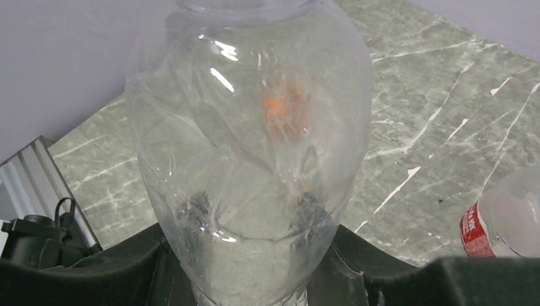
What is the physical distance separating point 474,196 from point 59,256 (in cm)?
55.4

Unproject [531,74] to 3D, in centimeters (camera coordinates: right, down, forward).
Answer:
(41.3, -12.5, 52.5)

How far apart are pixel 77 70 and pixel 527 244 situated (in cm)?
70.1

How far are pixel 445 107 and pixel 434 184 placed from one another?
135mm

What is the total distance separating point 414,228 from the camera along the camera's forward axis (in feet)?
1.457

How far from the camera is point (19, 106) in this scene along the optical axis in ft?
1.908

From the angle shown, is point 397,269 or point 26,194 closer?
point 397,269

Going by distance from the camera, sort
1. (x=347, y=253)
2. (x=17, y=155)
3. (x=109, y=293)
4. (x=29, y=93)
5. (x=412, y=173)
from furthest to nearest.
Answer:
(x=17, y=155) > (x=29, y=93) > (x=412, y=173) > (x=347, y=253) > (x=109, y=293)

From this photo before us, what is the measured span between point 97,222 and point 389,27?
24.39 inches

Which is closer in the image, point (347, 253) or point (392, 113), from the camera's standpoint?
point (347, 253)

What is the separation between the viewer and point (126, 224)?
0.524 metres

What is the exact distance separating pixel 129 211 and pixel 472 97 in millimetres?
577

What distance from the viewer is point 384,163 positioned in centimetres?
49.6

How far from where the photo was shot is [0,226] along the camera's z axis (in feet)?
1.192

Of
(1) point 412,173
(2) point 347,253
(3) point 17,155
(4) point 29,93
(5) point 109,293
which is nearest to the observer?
(5) point 109,293

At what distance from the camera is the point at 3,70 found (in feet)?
1.738

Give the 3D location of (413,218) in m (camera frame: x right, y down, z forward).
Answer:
(0.194, 0.089, 0.450)

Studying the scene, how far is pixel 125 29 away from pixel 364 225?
21.44 inches

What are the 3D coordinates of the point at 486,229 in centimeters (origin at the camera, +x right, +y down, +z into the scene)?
(22.1, 7.8, 33.7)

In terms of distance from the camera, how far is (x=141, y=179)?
0.558 meters

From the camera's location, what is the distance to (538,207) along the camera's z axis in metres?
0.263

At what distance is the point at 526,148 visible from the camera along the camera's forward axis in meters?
0.469

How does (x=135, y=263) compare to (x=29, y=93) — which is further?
(x=29, y=93)
